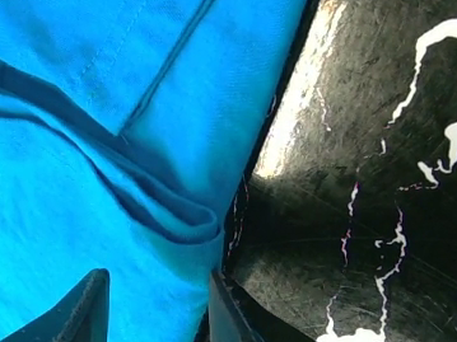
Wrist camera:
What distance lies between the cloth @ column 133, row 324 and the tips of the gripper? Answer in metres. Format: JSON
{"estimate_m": 0.043}

